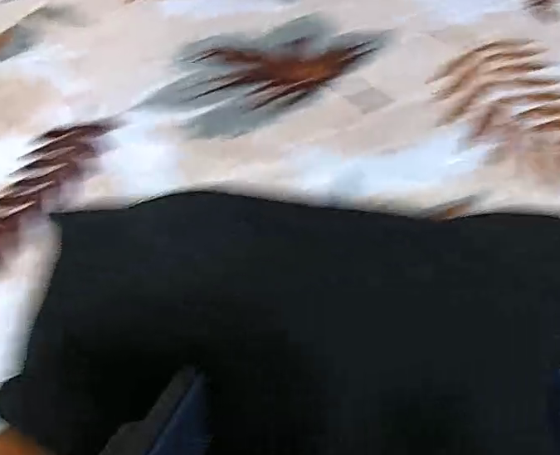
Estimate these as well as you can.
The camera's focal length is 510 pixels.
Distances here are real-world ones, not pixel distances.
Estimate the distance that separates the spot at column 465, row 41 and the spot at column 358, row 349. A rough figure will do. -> approximately 11 in
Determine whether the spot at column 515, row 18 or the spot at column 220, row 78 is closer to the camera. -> the spot at column 220, row 78
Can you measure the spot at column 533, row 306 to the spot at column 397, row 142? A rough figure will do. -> approximately 5 in
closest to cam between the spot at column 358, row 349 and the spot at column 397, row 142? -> the spot at column 358, row 349
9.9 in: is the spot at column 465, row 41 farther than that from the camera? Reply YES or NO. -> YES
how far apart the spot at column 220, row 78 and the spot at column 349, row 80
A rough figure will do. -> approximately 3 in
